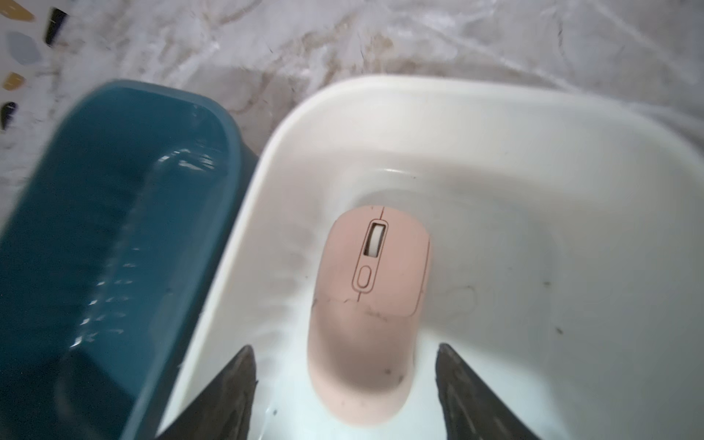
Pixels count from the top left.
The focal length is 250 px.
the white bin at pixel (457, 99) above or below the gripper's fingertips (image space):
Above
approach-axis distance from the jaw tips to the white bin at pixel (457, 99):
5 cm
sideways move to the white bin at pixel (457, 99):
4 cm right
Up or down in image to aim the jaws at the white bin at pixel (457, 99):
Up
